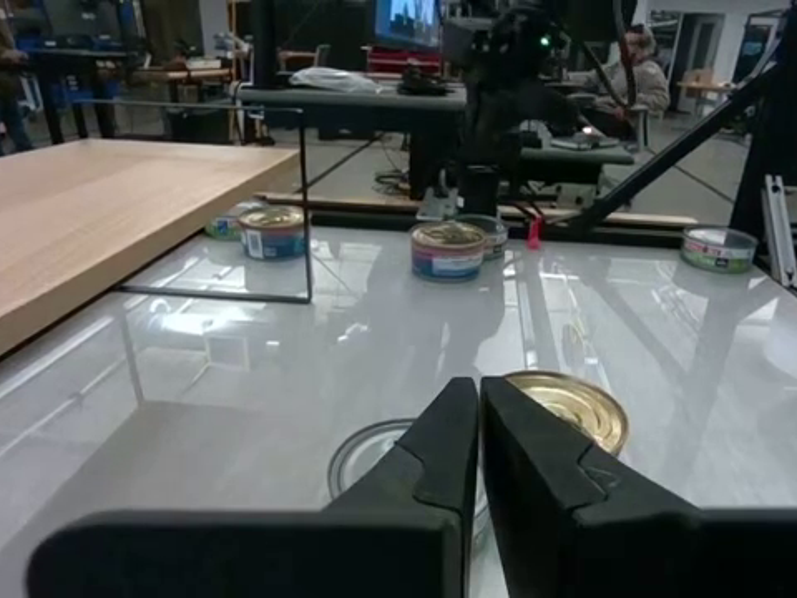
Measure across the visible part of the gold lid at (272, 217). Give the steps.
Real size ≈ 7.2 cm
Edge pixels: (239, 217), (303, 217)
Size in the image = 303 − 239 = 64 px
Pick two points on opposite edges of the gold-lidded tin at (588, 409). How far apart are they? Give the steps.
Real size ≈ 6.6 cm
Edge pixels: (534, 371), (626, 436)
Size in the image = √((626 − 534)² + (436 − 371)²) = 113 px
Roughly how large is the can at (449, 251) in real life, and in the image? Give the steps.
Real size ≈ 7.8 cm
Edge pixels: (412, 251), (484, 251)
Size in the image = 484 − 412 = 72 px
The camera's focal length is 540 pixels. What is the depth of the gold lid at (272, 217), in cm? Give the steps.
Distance from the camera = focal length × real size / size in the image = 540 × 7.2 / 64 = 60.8 cm
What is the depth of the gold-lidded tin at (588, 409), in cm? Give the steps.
Distance from the camera = focal length × real size / size in the image = 540 × 6.6 / 113 = 31.5 cm
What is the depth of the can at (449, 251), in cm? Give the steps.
Distance from the camera = focal length × real size / size in the image = 540 × 7.8 / 72 = 58.5 cm
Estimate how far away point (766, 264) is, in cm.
67.9
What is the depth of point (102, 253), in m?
0.223
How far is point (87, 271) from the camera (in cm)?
20.9
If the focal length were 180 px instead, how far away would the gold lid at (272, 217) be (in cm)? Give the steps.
Distance from the camera = focal length × real size / size in the image = 180 × 7.2 / 64 = 20.2 cm
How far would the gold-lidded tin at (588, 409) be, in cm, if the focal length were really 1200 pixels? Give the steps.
Distance from the camera = focal length × real size / size in the image = 1200 × 6.6 / 113 = 70.1 cm
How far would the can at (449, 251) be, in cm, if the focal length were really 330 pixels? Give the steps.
Distance from the camera = focal length × real size / size in the image = 330 × 7.8 / 72 = 35.8 cm
